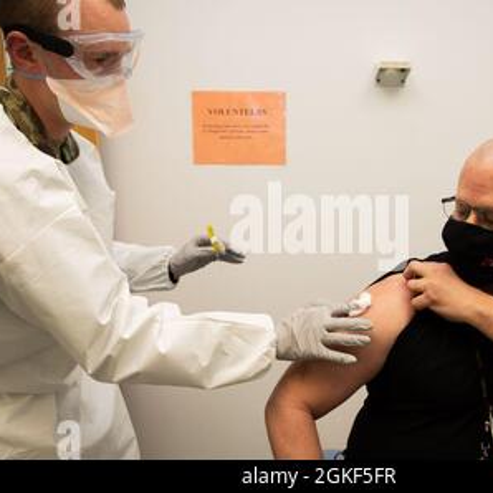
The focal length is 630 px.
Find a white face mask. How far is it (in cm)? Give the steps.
Location: (95, 103)
Opposite edges: (48, 86), (133, 118)
Size in pixels = sqrt((133 - 48)^2 + (118 - 86)^2) = 91 px
True size: about 14.4 cm
Distance from the camera = focal length * true size / size in pixels = 630 * 14.4 / 91 = 99.7 cm
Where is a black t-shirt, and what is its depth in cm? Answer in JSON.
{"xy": [452, 379], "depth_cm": 96.4}
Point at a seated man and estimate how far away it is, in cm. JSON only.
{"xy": [475, 333], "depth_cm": 99.2}
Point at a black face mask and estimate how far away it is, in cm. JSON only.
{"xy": [485, 252], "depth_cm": 97.5}
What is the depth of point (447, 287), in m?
0.962
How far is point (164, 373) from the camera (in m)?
0.884
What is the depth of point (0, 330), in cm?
93.0
